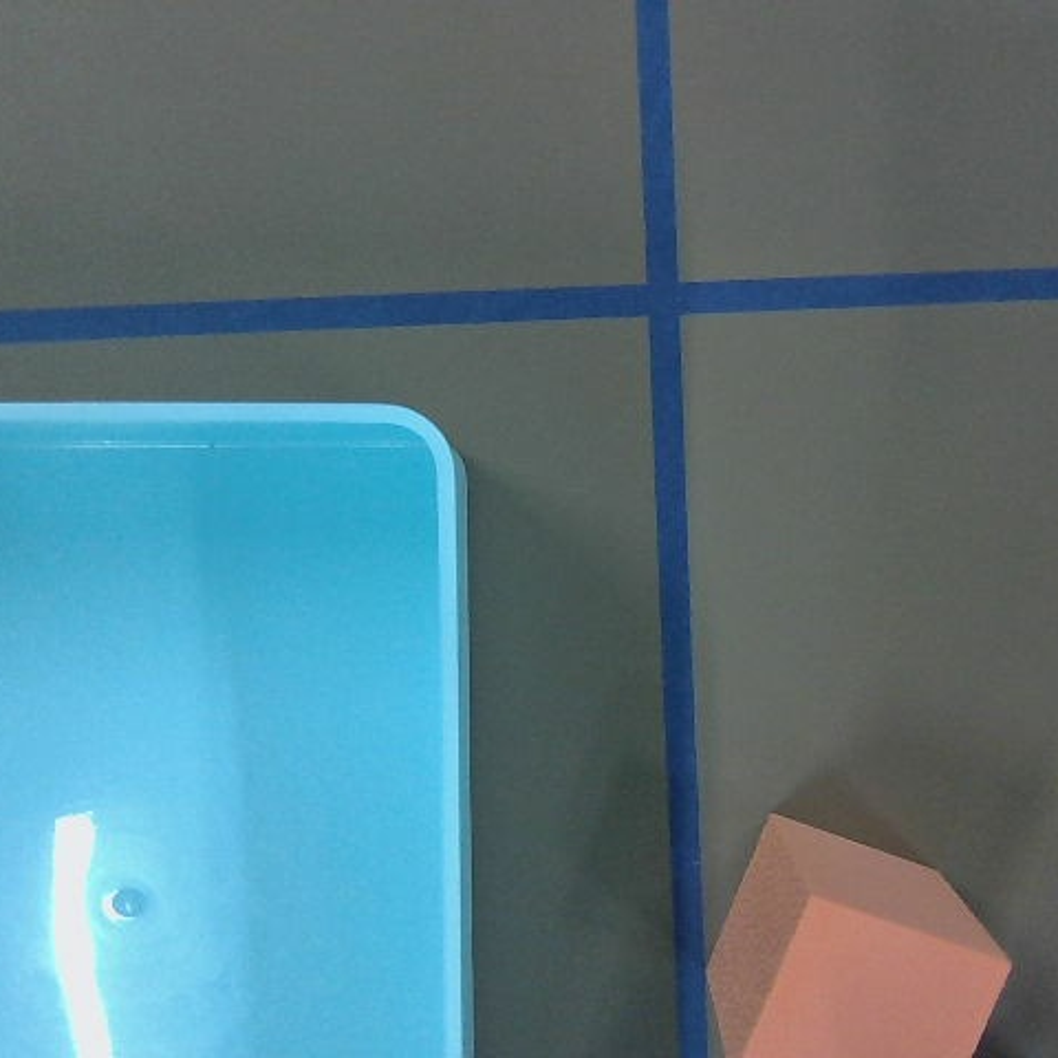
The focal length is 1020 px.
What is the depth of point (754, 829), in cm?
34.6
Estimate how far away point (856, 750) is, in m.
0.34
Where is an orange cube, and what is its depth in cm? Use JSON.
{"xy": [851, 959], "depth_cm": 28.4}
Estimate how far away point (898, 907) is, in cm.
29.8
